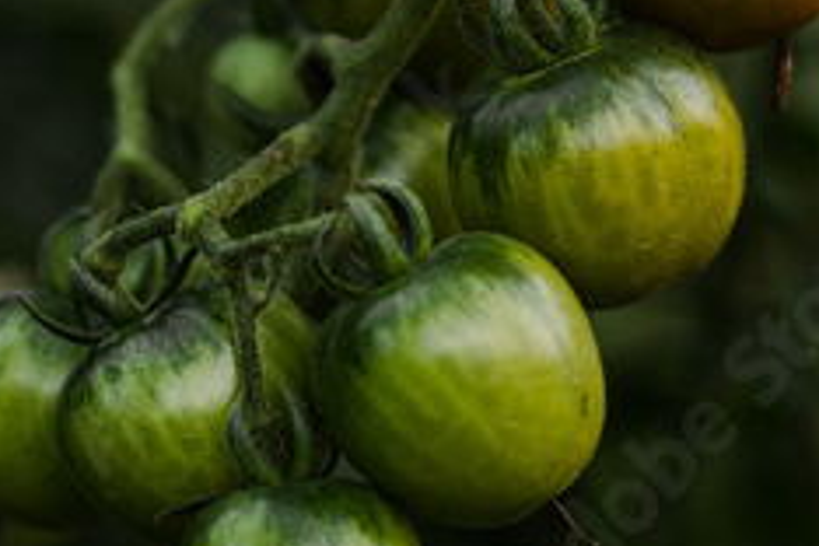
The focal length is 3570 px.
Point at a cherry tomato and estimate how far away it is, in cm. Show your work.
Location: (467, 383)
Edges: (376, 292), (568, 484)
Span in the image = √((568 - 376)² + (484 - 292)²) = 272 px
Real span ≈ 2.7 cm
Distance = focal length × real span / span in the image = 3570 × 2.7 / 272 = 35.4 cm
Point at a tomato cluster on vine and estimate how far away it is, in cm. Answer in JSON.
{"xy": [488, 92], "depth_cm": 37.5}
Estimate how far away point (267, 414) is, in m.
0.370
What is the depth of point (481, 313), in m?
0.356
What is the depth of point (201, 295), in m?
0.373
